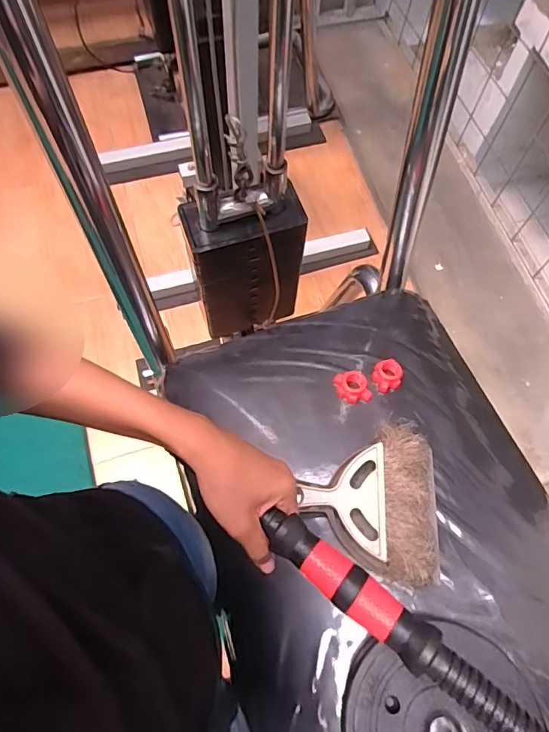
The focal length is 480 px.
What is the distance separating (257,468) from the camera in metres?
0.382

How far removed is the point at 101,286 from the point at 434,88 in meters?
1.094

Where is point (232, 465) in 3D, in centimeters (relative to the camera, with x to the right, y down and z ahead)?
(-3.3, 7.5, 37.8)

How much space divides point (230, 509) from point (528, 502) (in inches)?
16.72

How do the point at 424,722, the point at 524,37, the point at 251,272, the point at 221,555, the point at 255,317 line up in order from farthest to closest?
the point at 524,37 → the point at 255,317 → the point at 251,272 → the point at 221,555 → the point at 424,722

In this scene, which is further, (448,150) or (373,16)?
(373,16)

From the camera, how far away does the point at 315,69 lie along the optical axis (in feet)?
5.223

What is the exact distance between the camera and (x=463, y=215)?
1525 millimetres

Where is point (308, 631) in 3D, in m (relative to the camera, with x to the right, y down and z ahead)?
(0.039, 0.296, 0.564)

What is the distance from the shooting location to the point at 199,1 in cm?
87.2

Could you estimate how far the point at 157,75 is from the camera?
68.58 inches

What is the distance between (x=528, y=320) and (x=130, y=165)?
133.6cm

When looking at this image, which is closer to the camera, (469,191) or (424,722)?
(424,722)

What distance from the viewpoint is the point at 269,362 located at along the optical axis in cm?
71.4

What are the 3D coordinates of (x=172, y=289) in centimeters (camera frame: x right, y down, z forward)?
(-30.3, -23.4, 141.5)

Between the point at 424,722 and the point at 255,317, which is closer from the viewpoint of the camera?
the point at 424,722

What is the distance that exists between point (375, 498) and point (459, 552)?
4.77 inches

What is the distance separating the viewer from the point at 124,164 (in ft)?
5.092

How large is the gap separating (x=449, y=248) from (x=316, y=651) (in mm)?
1273

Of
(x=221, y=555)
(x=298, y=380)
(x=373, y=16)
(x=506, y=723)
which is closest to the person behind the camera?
(x=506, y=723)

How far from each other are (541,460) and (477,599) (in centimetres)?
85.2

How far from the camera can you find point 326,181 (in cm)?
163.1

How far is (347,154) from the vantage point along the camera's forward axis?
164.9 cm
